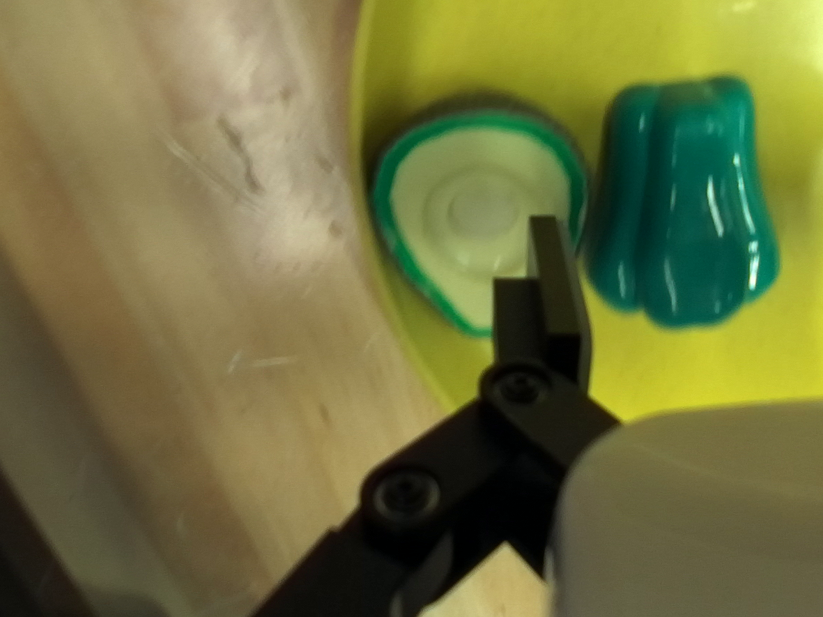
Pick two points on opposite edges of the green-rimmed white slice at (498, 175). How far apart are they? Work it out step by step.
Physical span ≈ 4.9 cm
Opposite edges: (406, 276), (548, 122)
Span in the image = sqrt((548 - 406)^2 + (276 - 122)^2) = 209 px
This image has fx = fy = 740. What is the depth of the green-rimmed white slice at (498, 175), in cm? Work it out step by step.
Distance = focal length * physical span / span in the image = 740 * 4.9 / 209 = 17.3 cm
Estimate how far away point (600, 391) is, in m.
0.219
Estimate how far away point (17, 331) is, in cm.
21.4
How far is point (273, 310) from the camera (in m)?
0.210
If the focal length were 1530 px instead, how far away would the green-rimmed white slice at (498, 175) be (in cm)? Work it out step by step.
Distance = focal length * physical span / span in the image = 1530 * 4.9 / 209 = 35.9 cm
